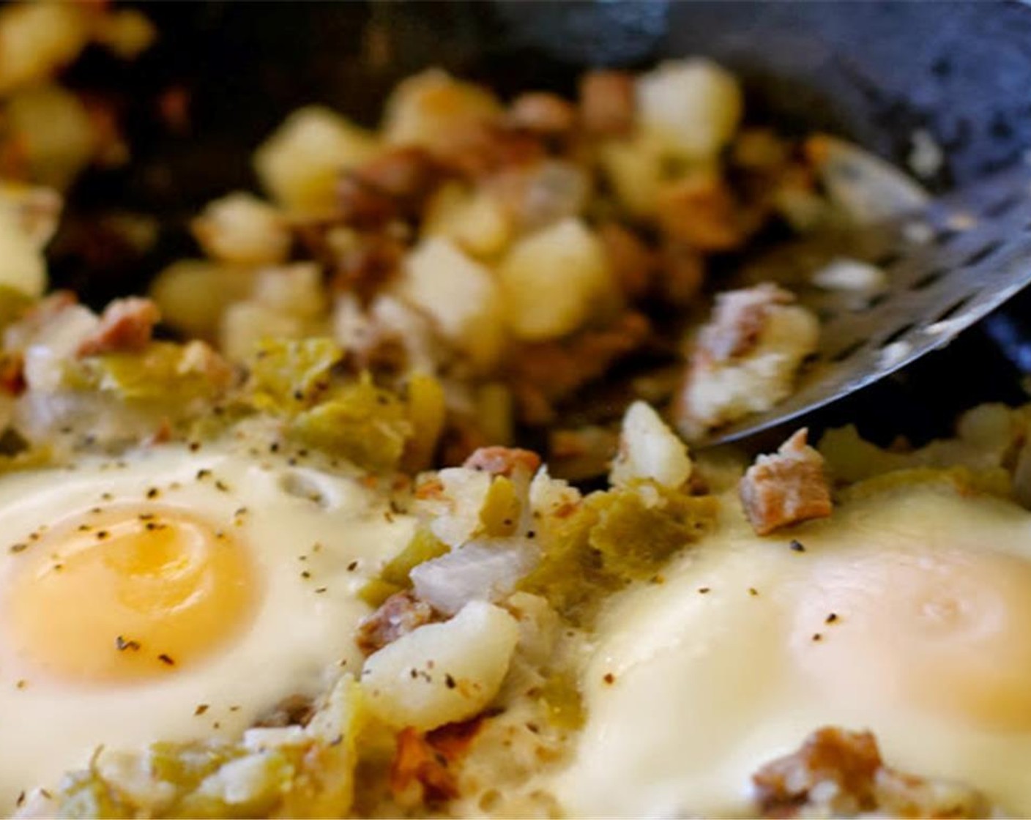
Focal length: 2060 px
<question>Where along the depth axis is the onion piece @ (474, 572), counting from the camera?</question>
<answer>From where the picture was taken, the onion piece @ (474, 572) is about 31.5 cm away.</answer>
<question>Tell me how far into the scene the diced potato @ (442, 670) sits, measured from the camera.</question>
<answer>From the viewpoint of this photo, the diced potato @ (442, 670) is 29.9 cm away.</answer>
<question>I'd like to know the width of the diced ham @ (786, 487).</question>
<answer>The real width of the diced ham @ (786, 487) is roughly 1.4 cm.</answer>
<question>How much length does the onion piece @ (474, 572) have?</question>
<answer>Lengthwise, the onion piece @ (474, 572) comes in at around 2.0 cm.</answer>
